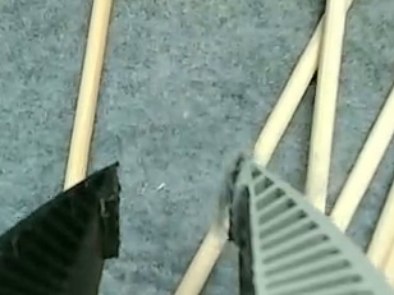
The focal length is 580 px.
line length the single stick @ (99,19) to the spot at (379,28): 82 mm
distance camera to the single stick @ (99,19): 164 mm
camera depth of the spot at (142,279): 163 mm
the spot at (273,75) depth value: 168 mm
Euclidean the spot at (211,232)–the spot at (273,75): 48 mm
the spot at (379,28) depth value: 172 mm
